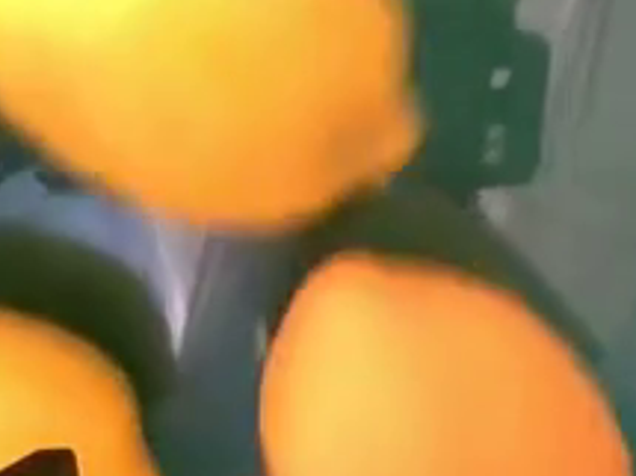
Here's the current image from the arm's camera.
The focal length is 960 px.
Can the camera see the lemons right now?
Answer: yes
